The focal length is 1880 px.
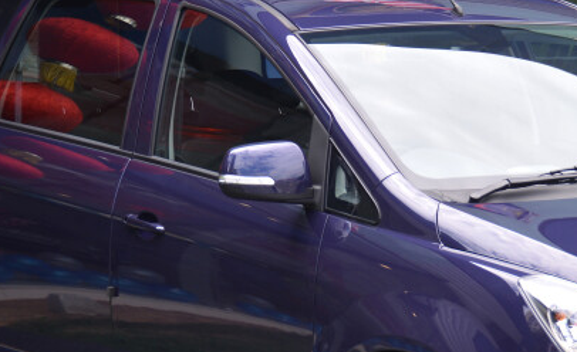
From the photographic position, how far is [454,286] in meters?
5.26

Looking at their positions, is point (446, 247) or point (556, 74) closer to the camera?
point (446, 247)

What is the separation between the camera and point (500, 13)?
6.58 m

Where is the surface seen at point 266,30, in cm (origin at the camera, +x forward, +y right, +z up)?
(616, -7, 47)

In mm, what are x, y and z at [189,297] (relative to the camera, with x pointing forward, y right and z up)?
(6099, -318, -392)

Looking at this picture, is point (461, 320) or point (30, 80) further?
point (30, 80)

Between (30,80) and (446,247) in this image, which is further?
(30,80)

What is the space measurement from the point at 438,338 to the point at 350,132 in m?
0.81

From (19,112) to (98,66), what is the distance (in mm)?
472

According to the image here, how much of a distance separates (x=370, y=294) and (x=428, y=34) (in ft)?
3.87

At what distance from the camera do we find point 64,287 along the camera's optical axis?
6.63m

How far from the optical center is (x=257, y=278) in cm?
586

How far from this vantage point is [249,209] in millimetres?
5943

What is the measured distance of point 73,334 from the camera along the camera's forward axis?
260 inches

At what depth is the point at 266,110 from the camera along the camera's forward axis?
241 inches

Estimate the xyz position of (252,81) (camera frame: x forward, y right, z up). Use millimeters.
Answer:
(6207, -117, 309)

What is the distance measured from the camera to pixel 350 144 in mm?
5727

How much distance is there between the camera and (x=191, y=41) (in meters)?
6.45

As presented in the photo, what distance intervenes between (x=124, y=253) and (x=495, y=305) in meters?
1.66

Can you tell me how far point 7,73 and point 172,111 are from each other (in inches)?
42.0

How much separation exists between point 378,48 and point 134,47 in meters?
0.96
